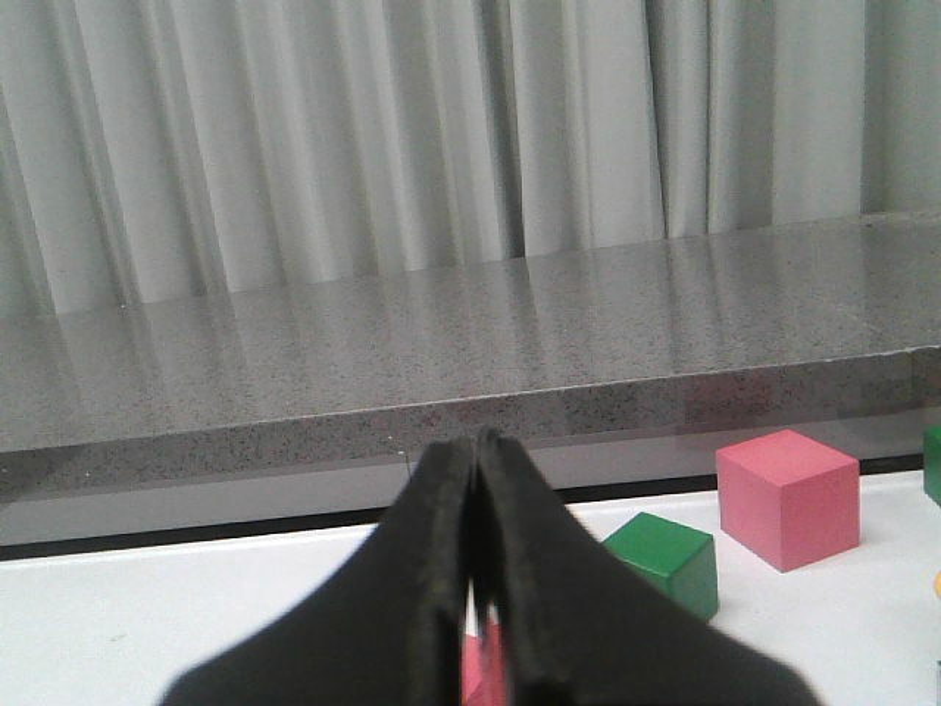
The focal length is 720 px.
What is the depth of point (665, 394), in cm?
53.1
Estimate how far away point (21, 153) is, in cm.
111.7
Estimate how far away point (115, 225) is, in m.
1.183
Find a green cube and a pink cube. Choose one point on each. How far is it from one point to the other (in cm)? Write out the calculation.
Green cube: at (674, 555), depth ~ 39.8 cm
Pink cube: at (788, 489), depth ~ 43.5 cm
Gap in the image plane ~ 8.3 cm
Depth gap = 43.5 - 39.8 = 3.7 cm
Total distance = sqrt(gap in the image plane**2 + depth gap**2) = sqrt(8.3**2 + 3.7**2) = 9.1 cm
